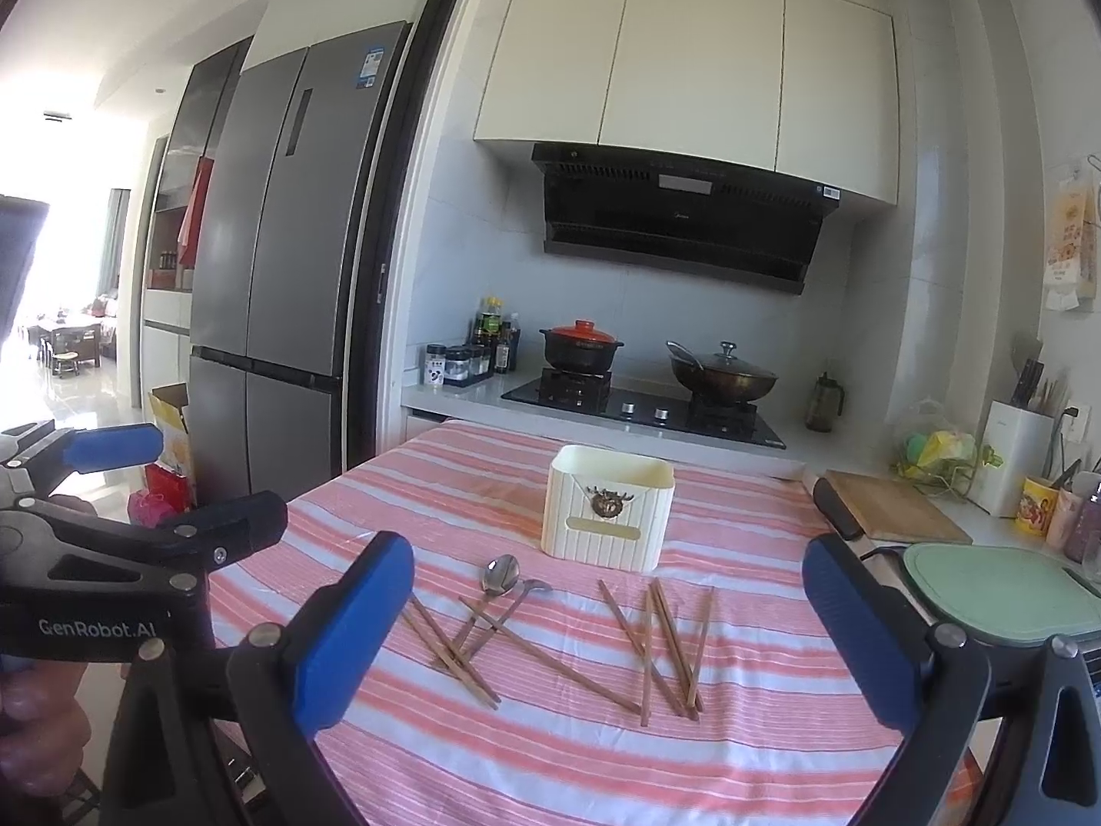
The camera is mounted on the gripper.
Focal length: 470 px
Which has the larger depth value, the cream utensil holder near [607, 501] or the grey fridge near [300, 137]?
the grey fridge
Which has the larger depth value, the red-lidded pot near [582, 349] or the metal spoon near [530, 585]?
the red-lidded pot
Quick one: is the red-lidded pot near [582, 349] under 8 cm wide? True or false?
false
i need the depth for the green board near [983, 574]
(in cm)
49 cm
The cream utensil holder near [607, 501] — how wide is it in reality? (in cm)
16 cm
